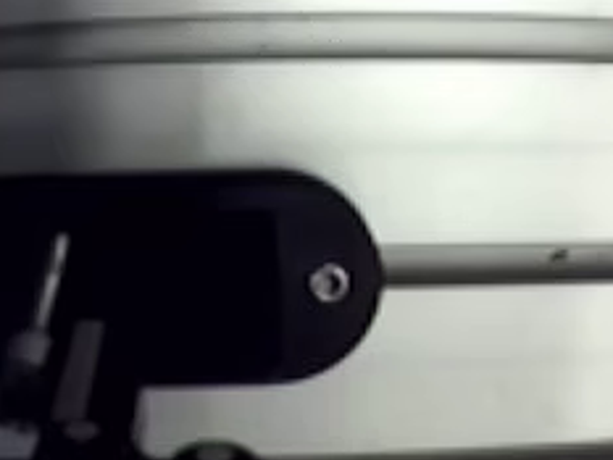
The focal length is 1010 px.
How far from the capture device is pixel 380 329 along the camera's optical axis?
0.733 ft

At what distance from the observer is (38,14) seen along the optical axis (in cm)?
20.0

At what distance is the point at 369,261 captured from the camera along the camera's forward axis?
0.688ft

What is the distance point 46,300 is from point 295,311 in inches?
2.05

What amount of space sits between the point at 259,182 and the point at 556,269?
0.240 feet

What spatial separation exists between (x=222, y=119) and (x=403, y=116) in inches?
1.50

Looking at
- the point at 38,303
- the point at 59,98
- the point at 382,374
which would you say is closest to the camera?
the point at 38,303

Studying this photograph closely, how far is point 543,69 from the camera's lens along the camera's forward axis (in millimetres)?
212

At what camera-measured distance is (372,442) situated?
0.23m

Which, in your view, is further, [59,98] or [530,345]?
[530,345]

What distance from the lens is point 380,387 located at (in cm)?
22.7

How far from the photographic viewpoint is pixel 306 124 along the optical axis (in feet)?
0.69

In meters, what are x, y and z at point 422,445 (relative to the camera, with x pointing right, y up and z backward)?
(0.027, -0.050, -0.231)

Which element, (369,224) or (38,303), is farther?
(369,224)

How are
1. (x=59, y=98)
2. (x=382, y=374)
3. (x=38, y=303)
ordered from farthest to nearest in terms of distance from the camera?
(x=382, y=374), (x=59, y=98), (x=38, y=303)

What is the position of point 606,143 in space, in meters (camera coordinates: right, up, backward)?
(0.067, 0.019, -0.217)

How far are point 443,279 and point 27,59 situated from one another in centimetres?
10.3

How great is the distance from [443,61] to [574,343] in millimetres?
72

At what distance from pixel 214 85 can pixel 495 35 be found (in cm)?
6.2

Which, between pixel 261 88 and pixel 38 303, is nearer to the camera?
pixel 38 303

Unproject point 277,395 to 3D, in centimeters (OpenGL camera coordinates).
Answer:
(-0.6, -3.7, -22.5)

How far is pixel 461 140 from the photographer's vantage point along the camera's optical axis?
0.21 meters

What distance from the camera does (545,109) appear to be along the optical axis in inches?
8.43
